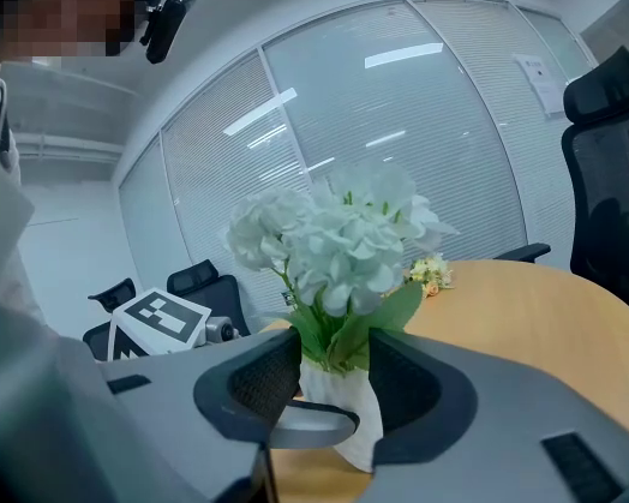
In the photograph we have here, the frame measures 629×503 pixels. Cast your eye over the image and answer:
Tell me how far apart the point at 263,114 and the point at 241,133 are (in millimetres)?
179

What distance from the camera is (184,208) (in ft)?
3.921

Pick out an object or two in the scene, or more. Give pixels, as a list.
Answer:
- green stems (331, 345)

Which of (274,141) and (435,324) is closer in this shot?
(435,324)

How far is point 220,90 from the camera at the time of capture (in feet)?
3.083

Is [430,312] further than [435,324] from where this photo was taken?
Yes

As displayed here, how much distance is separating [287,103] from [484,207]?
1.225 metres

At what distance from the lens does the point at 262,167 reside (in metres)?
0.964

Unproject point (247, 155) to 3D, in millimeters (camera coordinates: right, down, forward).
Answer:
(-407, -566, 973)

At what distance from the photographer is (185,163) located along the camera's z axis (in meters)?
1.125

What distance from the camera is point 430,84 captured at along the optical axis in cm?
61.9

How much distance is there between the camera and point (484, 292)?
0.344 m

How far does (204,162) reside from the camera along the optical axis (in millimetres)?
1072

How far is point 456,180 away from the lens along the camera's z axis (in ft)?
2.330

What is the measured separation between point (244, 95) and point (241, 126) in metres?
0.232

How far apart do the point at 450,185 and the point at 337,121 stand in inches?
26.35

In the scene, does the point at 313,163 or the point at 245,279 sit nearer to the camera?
the point at 313,163

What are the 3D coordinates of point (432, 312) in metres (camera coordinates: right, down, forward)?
(0.289, 0.157, 0.388)
